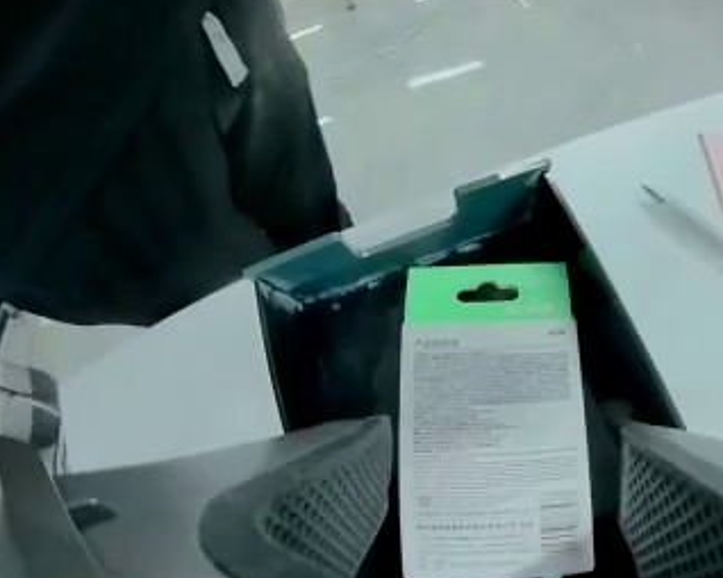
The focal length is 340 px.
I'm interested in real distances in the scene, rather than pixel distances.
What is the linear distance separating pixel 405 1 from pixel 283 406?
189.6 cm

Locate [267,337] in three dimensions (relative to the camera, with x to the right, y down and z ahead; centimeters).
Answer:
(-3.6, 1.8, 13.7)

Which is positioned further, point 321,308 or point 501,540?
point 321,308

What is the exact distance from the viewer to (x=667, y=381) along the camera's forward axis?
115 mm

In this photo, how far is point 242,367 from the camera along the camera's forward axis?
198 mm

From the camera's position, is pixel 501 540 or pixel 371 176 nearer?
pixel 501 540

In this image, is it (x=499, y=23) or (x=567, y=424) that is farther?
(x=499, y=23)

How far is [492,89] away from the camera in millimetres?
1051

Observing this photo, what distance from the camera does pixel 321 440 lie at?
0.095m

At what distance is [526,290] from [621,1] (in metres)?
1.985

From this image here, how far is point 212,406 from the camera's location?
0.199 meters

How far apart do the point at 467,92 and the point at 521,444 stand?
1.267 meters

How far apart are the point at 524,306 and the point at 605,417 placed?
0.063 m

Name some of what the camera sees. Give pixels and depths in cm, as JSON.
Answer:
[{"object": "open box", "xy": [308, 328], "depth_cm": 17.1}]

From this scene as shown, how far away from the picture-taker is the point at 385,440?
0.374 feet

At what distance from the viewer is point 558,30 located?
41.02 inches

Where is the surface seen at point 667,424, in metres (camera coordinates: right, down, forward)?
(0.099, 0.052, 0.083)

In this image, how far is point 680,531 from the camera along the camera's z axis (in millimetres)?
49
